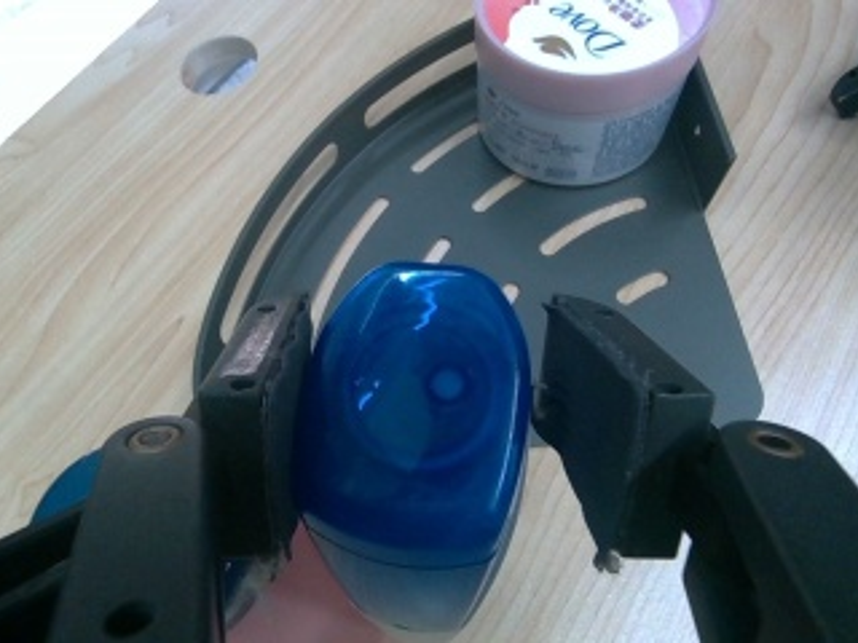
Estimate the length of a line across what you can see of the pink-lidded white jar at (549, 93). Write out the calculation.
Real span ≈ 8.4 cm
Endpoints: (478, 93), (679, 93)
Span in the image = 679 - 478 = 201 px
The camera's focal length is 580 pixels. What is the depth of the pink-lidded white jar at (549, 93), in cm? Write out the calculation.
Depth = focal length × real span / span in the image = 580 × 8.4 / 201 = 24.2 cm
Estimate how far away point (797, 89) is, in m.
0.290
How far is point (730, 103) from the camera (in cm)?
29.2
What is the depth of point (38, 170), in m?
0.348
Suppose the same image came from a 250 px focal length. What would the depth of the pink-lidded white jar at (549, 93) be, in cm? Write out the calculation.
Depth = focal length × real span / span in the image = 250 × 8.4 / 201 = 10.4 cm
